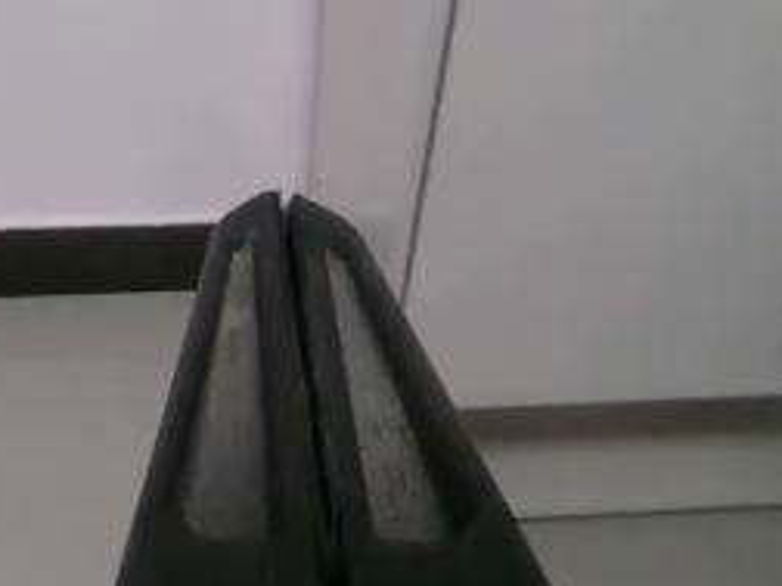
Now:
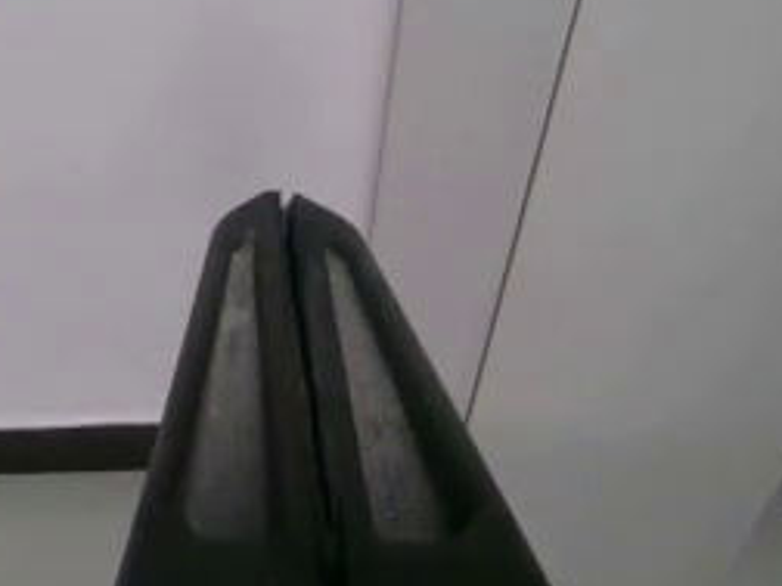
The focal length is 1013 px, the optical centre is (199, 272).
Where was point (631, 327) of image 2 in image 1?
out of view
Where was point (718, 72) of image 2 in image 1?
out of view
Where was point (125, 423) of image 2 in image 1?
[36, 230]
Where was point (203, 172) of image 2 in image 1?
out of view
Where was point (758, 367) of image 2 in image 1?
out of view
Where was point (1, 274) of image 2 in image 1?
out of view
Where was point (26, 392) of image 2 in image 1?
out of view
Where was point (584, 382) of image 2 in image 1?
out of view
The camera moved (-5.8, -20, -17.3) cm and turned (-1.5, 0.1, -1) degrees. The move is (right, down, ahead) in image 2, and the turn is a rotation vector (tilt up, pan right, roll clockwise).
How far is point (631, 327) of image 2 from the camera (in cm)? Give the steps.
In image 1: out of view, so can't triangulate
Depth by eye ≈ 55.9 cm
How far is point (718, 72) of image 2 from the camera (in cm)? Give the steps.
In image 1: out of view, so can't triangulate
Depth by eye ≈ 45.1 cm
